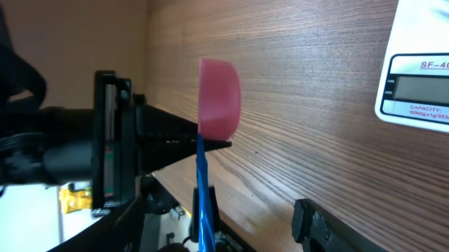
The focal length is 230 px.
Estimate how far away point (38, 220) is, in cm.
196.3
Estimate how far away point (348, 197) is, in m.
0.26
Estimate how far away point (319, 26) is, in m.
0.28
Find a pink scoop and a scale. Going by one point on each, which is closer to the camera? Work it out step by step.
Pink scoop: at (220, 92), depth ≈ 16.8 cm
Scale: at (412, 100), depth ≈ 19.8 cm
Comparison: 16.8 < 19.8
Closer to the camera: pink scoop
